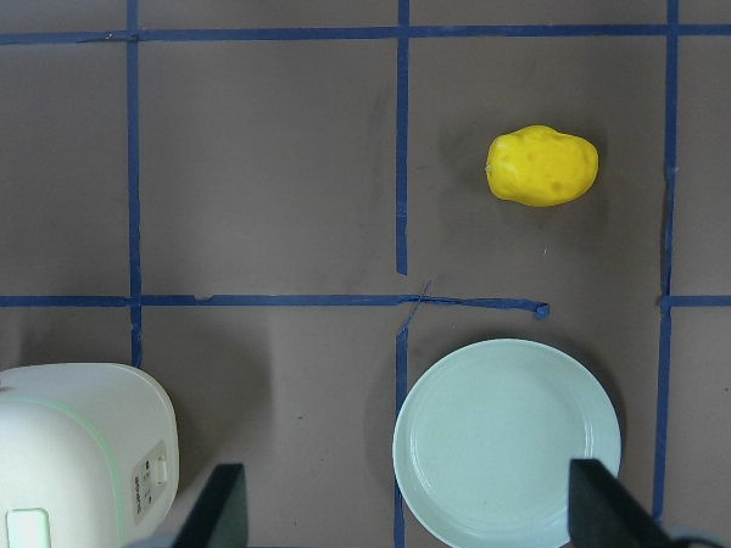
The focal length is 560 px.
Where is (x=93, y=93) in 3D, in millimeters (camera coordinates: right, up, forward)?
(-247, 164, 509)

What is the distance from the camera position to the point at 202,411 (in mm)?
529

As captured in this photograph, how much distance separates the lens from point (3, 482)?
344 millimetres

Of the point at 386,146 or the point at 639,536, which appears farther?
the point at 386,146

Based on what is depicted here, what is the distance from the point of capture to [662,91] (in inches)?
19.46

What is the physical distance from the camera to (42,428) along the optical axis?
354 millimetres

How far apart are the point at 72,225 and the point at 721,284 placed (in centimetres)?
59.5

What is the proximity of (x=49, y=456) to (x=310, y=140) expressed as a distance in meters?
0.317

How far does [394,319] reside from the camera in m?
0.517

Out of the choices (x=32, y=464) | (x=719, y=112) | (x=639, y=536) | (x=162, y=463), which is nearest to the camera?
(x=639, y=536)

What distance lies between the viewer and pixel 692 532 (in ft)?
1.706

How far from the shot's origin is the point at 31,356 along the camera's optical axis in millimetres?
530

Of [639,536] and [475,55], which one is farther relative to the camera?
[475,55]

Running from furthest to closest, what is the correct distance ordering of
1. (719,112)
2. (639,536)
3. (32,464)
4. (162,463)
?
(719,112) → (162,463) → (32,464) → (639,536)

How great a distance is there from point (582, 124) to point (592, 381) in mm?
228

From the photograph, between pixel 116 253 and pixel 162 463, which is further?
pixel 116 253

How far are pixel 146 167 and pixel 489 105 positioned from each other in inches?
12.37

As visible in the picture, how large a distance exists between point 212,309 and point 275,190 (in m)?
0.125

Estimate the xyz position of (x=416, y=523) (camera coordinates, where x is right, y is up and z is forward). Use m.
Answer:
(0.047, -0.233, 0.529)

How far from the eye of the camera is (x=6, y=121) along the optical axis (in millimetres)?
513

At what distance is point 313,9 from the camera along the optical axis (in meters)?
0.498

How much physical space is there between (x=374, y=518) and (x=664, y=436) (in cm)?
27.9

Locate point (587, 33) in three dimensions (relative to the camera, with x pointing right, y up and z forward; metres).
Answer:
(0.196, 0.212, 0.493)
